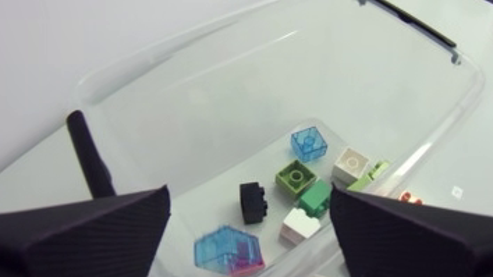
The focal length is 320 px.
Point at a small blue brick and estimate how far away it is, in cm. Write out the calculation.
Pixel: (307, 144)
Opposite edges: (292, 150), (325, 139)
Size in pixels = √((325 - 292)² + (150 - 139)²) = 35 px
Physical size ≈ 4.1 cm
Distance = focal length · physical size / size in pixels = 320 · 4.1 / 35 = 37.5 cm
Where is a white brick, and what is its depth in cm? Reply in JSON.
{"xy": [301, 224], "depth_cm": 27.9}
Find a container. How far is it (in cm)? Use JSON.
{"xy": [401, 52], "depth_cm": 27.2}
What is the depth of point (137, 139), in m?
0.255
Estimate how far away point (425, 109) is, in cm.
27.1
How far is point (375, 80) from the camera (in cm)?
31.3
